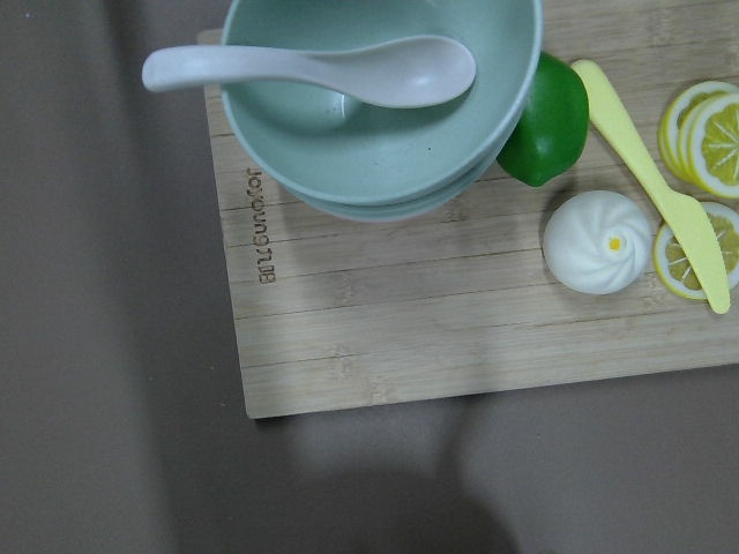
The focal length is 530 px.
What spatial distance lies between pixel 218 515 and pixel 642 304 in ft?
0.995

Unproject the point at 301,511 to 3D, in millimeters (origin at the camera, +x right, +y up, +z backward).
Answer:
(-46, -156, -352)

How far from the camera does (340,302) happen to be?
32.7cm

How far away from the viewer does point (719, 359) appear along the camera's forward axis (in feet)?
1.085

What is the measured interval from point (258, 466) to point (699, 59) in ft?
1.230

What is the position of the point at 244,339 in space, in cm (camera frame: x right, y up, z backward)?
(-7.8, -4.0, -32.9)

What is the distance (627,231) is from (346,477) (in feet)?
0.751

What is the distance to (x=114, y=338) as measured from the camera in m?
0.346

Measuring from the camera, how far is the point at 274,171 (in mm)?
218

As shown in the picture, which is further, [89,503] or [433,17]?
[89,503]

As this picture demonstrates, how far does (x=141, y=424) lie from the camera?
1.147 ft

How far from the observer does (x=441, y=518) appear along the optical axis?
0.352 meters

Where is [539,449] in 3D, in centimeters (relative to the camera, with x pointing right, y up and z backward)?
(11.0, -11.4, -34.9)

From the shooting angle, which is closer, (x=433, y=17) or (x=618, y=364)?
(x=433, y=17)

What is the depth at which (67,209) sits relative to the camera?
341 millimetres

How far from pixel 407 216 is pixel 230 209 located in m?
0.131

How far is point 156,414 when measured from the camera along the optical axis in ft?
1.146

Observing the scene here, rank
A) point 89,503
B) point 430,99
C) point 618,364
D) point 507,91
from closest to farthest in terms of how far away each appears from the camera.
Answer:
point 507,91, point 430,99, point 618,364, point 89,503

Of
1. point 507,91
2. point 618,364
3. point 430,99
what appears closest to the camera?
point 507,91

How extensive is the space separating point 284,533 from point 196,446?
0.082m

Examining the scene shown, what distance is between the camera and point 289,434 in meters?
0.349

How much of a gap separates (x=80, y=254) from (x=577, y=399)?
1.099 ft

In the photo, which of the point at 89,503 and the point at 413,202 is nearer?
the point at 413,202
